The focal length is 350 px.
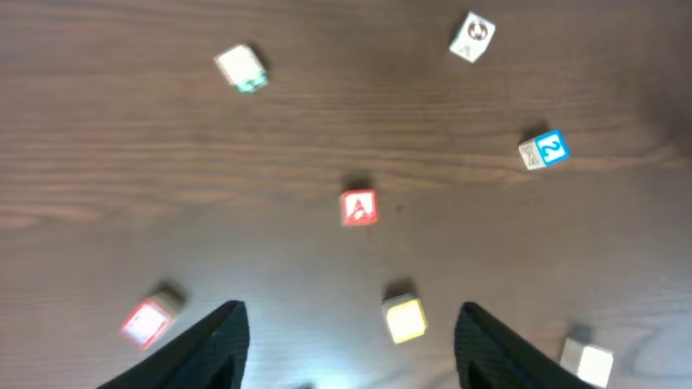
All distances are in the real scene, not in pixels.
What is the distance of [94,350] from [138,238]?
0.364 feet

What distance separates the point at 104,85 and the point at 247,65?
5.80 inches

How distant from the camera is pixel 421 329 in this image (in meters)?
0.326

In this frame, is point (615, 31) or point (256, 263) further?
point (615, 31)

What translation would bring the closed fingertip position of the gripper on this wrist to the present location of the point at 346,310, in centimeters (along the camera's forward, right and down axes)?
(25.5, -0.1, 8.2)

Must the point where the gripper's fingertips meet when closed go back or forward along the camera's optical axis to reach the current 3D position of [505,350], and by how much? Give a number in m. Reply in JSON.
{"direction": "back", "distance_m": 0.028}

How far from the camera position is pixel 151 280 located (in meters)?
0.334

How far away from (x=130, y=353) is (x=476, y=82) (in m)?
0.441

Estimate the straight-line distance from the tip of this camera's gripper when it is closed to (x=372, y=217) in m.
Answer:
0.233

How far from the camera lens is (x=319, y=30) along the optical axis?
36.5cm

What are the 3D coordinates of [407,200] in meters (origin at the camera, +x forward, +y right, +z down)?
(0.363, 0.060, 0.006)

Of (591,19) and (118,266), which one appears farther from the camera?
(591,19)

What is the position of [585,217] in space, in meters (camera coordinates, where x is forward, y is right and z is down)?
(0.380, 0.258, 0.025)

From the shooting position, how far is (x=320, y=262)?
35.0 cm

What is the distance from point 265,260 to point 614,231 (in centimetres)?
37.7

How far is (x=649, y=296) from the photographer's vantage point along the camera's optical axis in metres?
0.382

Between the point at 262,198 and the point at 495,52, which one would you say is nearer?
the point at 262,198

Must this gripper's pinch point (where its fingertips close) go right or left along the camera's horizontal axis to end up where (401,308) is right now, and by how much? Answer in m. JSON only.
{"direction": "right", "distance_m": 0.050}

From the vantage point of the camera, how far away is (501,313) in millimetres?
365

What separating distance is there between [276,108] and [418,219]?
0.606 feet

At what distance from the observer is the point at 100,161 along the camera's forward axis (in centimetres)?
33.6

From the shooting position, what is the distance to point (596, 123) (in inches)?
15.27

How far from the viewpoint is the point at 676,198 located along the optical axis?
15.41 inches

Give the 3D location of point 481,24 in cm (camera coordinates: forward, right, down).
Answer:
(34.9, 13.3, -17.0)

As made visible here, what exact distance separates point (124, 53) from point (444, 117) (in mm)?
330
